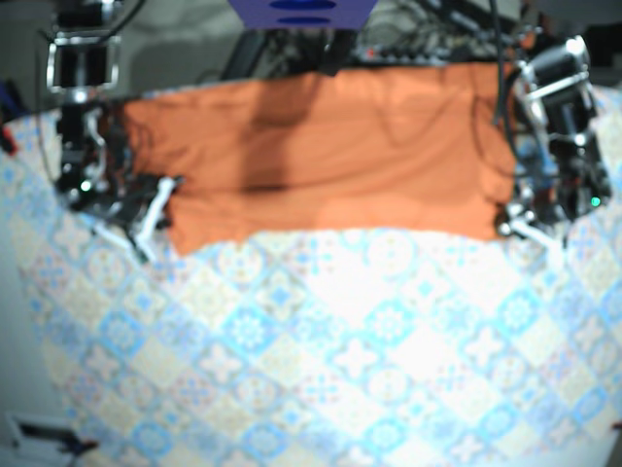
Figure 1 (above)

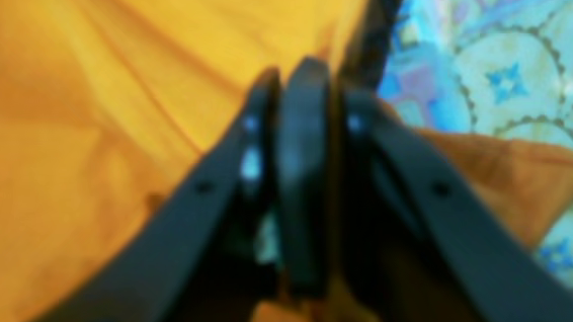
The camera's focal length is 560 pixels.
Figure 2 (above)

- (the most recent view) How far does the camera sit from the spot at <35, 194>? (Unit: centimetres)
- 15.7 cm
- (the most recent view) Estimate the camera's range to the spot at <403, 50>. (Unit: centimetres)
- 15.8 cm
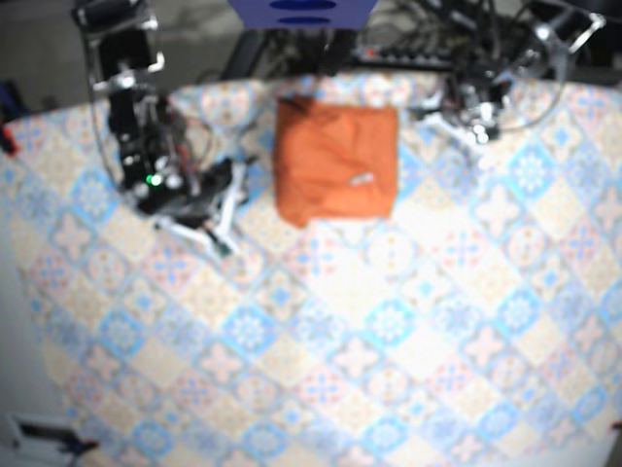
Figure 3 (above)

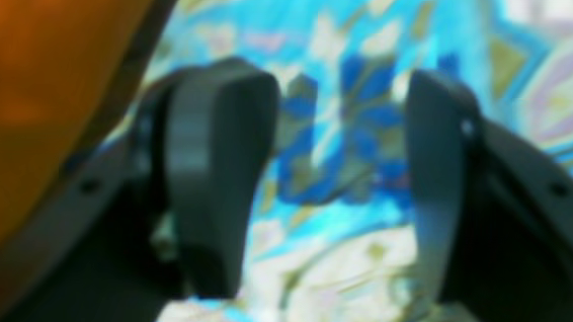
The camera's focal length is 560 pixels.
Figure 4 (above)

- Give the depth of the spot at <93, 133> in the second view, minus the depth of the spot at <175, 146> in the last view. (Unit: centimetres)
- 6.6 cm
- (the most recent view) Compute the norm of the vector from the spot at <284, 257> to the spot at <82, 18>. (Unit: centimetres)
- 10.6 cm
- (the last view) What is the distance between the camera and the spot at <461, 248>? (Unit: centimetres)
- 9.3 cm
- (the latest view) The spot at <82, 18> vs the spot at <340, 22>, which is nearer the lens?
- the spot at <82, 18>
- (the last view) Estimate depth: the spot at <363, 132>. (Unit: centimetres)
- 18.4 cm
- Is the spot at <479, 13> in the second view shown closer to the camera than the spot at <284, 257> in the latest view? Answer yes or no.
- yes
